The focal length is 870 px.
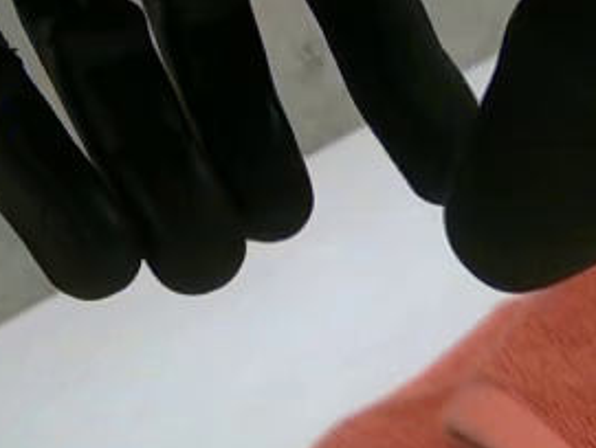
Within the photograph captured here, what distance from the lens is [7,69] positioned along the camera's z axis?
4.83 inches

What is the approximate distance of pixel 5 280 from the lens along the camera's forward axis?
24.10 inches

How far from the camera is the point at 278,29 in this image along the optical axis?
69.3cm

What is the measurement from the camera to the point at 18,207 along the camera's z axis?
0.12 metres

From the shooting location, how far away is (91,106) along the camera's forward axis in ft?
0.41

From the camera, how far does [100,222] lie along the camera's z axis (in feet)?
0.40
